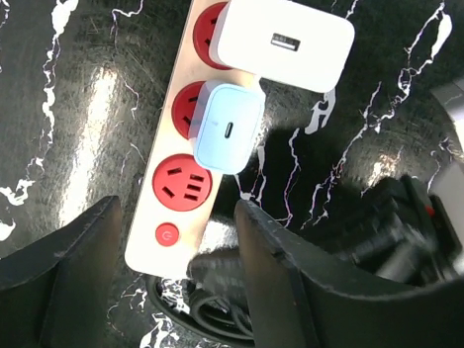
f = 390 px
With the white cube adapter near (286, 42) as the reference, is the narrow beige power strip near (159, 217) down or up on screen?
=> Down.
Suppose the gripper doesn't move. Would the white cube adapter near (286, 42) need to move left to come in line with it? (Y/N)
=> Y.
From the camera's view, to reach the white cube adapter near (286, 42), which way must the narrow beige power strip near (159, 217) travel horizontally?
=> Right.
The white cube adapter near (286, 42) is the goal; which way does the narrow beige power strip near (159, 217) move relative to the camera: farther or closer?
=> Closer.
